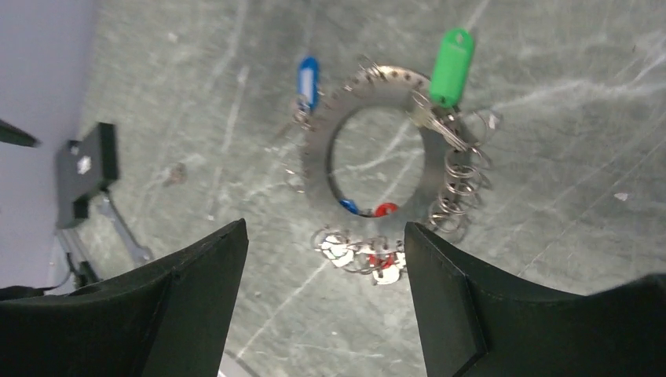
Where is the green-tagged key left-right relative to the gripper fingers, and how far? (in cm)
right: 7.5 centimetres

